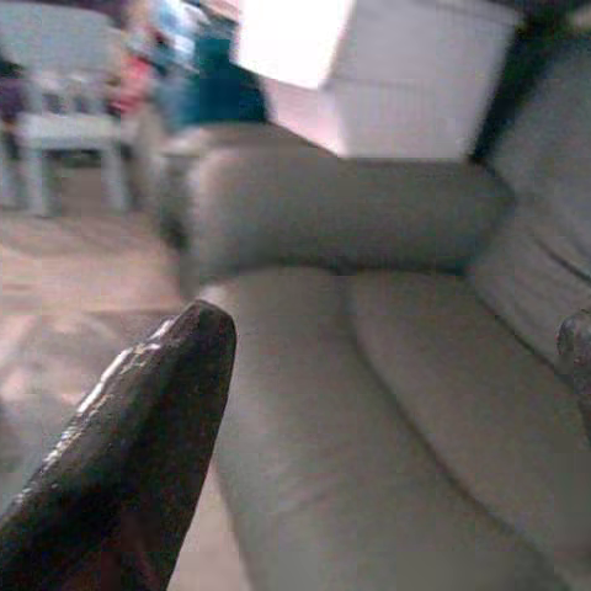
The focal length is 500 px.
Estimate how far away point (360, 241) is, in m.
0.874
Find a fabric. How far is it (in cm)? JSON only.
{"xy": [345, 504], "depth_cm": 46.7}
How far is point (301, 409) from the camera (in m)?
0.573
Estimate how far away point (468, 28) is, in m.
0.905
